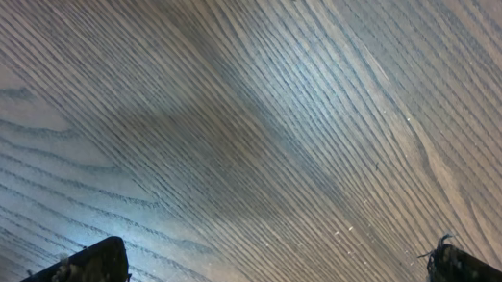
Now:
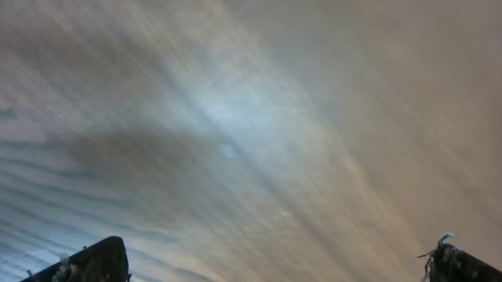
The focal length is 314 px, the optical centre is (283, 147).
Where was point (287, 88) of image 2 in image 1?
[367, 65]
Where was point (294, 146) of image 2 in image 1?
[371, 144]
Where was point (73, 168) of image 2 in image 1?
[97, 161]
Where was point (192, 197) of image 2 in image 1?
[236, 202]
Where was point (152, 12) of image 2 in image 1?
out of view
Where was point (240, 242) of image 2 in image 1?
[293, 258]
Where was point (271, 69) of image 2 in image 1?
[347, 39]
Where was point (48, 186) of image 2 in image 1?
[70, 180]
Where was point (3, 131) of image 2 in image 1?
[18, 114]
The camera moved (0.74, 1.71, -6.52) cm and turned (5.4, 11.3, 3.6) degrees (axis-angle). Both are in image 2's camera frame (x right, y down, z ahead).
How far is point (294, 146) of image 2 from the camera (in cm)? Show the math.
In image 1: (371, 144)
Lens distortion: small
Corrected for the turn = (371, 144) rotated by (-5.4, -11.3, -3.6) degrees = (308, 170)
Parallax in y = 170 - 146 = 24 px
Pixels from centre = 170 - 147 = 23 px
Depth = (focal length * move down - pixels from centre * move ahead) / parallax = (314 * 1.71 - 23 * (-6.52)) / 24 = (536.94 - (-149.96)) / 24 = 686.9 / 24 = 28.6 cm
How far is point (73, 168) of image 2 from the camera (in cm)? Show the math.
In image 1: (97, 161)
Lens distortion: small
Corrected for the turn = (97, 161) rotated by (-5.4, -11.3, -3.6) degrees = (0, 211)
Parallax in x = 0 - 73 = -73 px
Pixels from centre = 0 - 283 = -283 px
Depth = (focal length * move right - pixels from centre * move ahead) / parallax = (314 * 0.74 - (-283) * (-6.52)) / (-73) = (232.36 - 1845.16) / (-73) = -1612.8 / (-73) = 22.1 cm
